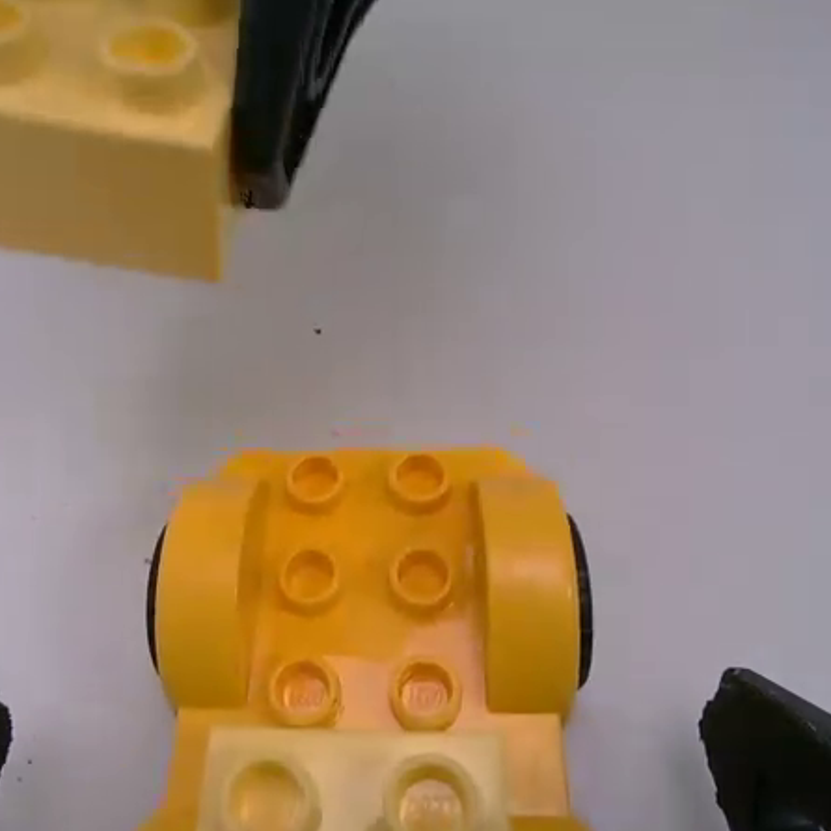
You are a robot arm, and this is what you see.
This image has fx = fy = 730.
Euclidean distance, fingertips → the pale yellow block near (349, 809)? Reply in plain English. The distance from the fingertips to the pale yellow block near (349, 809) is 2.4 cm.
